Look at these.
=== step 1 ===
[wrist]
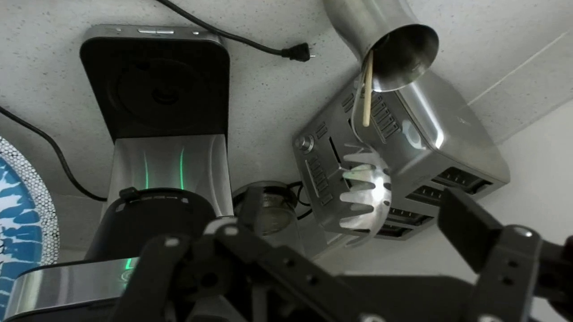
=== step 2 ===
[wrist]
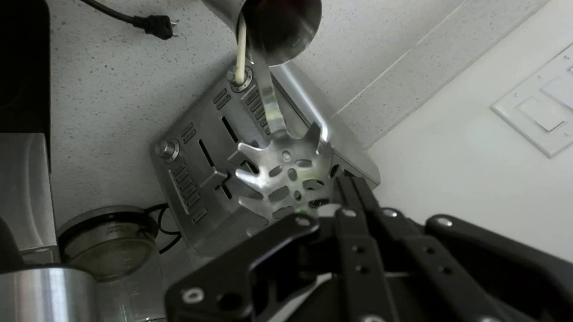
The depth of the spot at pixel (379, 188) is 24.3 in.
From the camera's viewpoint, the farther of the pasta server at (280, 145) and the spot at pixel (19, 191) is the spot at pixel (19, 191).
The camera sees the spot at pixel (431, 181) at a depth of 22.7 in.
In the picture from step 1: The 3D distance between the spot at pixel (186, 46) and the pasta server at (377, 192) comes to 12.0 in.
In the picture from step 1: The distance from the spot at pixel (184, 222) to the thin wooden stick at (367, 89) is 8.7 in.
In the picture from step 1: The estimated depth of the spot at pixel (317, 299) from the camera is 3.0 in.
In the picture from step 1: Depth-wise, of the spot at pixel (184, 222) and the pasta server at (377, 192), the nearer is the spot at pixel (184, 222).
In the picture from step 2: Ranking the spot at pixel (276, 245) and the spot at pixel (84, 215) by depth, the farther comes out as the spot at pixel (84, 215).
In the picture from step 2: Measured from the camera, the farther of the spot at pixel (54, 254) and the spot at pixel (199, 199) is the spot at pixel (199, 199).
